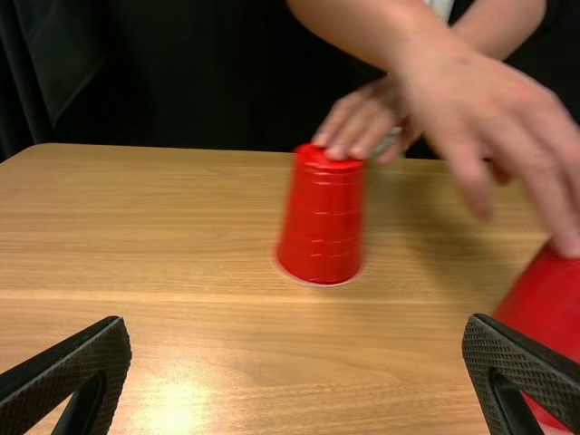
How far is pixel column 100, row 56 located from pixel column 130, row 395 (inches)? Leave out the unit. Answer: 22.4
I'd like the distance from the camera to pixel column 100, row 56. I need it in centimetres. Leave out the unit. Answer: 58.8
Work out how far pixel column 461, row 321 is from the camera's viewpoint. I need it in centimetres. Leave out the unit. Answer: 30.7
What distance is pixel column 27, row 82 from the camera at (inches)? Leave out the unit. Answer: 23.0
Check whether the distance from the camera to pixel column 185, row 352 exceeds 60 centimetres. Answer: No.
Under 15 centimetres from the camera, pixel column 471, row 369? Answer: Yes.
